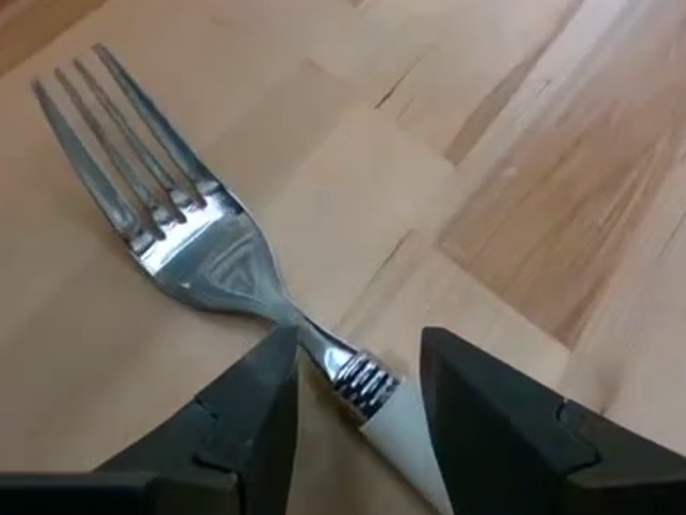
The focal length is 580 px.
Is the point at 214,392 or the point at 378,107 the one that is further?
the point at 378,107

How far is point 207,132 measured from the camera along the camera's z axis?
0.127m

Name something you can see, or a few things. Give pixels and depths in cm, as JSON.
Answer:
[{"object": "white-handled fork", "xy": [186, 250], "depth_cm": 11.3}]

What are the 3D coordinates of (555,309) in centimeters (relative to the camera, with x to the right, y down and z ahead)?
(4.7, 1.1, 13.0)

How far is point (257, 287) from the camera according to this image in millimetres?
113

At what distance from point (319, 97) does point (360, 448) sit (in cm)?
8.0

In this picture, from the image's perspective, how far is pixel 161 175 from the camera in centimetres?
11.9

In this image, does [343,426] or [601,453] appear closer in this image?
[601,453]

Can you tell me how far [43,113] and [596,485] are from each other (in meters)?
0.121

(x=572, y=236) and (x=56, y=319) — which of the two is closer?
(x=56, y=319)

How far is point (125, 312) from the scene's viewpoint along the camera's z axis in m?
0.109

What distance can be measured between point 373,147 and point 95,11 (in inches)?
2.87

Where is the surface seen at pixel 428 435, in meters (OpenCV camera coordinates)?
(0.016, 0.033, 0.108)

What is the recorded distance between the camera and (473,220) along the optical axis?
0.440ft

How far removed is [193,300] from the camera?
111 millimetres

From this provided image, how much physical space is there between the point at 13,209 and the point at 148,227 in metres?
0.027

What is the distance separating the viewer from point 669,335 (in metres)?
0.134

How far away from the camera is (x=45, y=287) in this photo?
0.351ft
